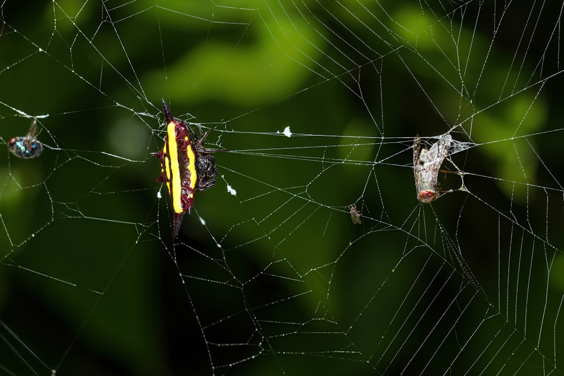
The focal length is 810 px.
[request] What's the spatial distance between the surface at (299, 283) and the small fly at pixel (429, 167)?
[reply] 1.8 cm.
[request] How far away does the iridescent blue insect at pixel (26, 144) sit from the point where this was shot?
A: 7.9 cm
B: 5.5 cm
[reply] A
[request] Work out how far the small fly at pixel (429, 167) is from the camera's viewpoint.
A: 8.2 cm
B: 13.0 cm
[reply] A
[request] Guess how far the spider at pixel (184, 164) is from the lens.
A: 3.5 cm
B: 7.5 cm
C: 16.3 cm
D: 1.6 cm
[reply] B
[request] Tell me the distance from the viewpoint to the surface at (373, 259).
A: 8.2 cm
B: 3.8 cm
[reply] A
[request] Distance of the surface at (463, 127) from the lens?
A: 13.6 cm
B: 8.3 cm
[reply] B
